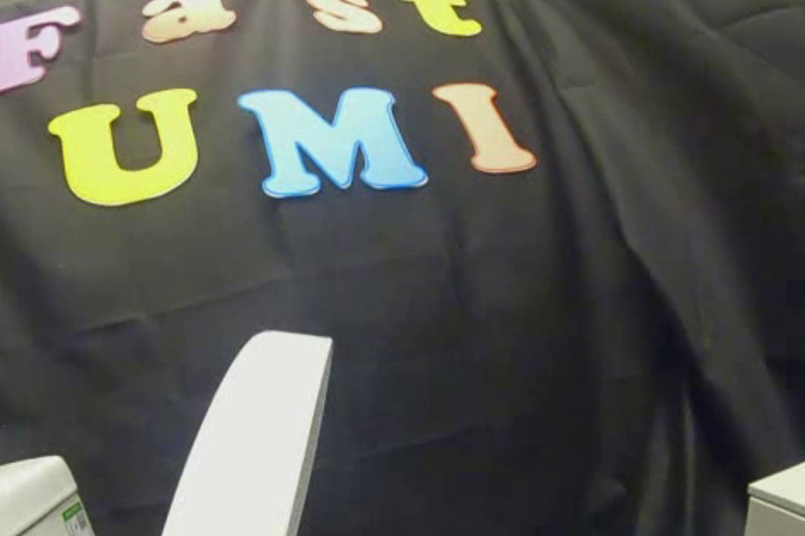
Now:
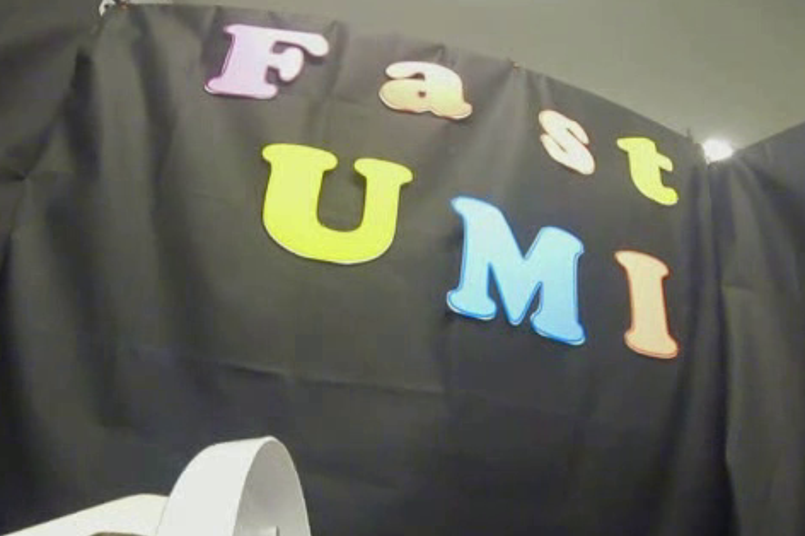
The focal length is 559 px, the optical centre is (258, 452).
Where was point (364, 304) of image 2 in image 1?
[190, 225]
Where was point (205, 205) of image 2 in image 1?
[12, 197]
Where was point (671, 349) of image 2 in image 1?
[527, 159]
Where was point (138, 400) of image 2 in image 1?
[17, 392]
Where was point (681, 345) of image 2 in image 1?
[538, 153]
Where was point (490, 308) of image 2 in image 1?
[312, 181]
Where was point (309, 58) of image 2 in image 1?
[65, 30]
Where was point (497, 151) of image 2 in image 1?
[273, 42]
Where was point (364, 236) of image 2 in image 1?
[168, 164]
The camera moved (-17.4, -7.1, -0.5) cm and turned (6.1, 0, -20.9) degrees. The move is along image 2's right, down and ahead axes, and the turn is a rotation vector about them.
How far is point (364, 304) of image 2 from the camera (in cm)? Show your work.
In image 1: (190, 225)
Lens distortion: too large to triangulate
Depth ~ 102.1 cm
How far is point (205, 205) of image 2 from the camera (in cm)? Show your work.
In image 1: (12, 197)
Lens distortion: too large to triangulate
Depth ~ 101.1 cm
